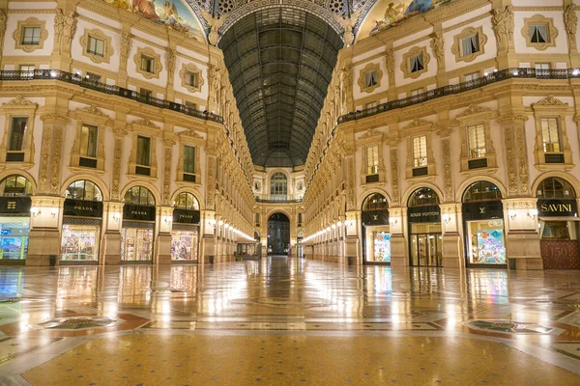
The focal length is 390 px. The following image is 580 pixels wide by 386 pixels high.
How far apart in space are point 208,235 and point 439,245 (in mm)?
19296

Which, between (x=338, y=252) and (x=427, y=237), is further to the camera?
(x=338, y=252)

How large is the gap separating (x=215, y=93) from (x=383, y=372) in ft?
122

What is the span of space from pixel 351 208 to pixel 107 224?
765 inches

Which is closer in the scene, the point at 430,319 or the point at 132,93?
the point at 430,319

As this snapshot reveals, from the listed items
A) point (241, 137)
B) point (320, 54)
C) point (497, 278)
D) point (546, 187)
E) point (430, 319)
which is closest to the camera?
point (430, 319)

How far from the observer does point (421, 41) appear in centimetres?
3125

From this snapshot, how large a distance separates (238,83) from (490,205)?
3834cm

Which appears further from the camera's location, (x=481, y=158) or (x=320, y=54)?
(x=320, y=54)

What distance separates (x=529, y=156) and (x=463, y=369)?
27093 mm

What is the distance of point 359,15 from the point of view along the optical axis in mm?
36625

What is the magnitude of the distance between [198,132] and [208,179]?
14.4ft

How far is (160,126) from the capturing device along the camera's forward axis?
33.0 metres

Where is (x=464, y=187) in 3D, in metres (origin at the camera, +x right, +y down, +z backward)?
(12.63, -0.38, -28.11)

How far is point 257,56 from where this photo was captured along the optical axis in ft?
167

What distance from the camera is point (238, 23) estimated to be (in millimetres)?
41438

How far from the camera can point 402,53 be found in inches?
1267

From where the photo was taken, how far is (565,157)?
2547cm

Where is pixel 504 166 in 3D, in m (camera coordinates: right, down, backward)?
(14.57, -1.81, -26.44)

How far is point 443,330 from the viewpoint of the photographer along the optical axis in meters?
4.85

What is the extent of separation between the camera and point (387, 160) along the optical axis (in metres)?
32.0

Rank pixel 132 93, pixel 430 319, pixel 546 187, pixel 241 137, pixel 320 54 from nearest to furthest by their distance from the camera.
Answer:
pixel 430 319 < pixel 546 187 < pixel 132 93 < pixel 320 54 < pixel 241 137

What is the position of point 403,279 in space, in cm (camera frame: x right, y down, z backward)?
(431, 328, -1473)
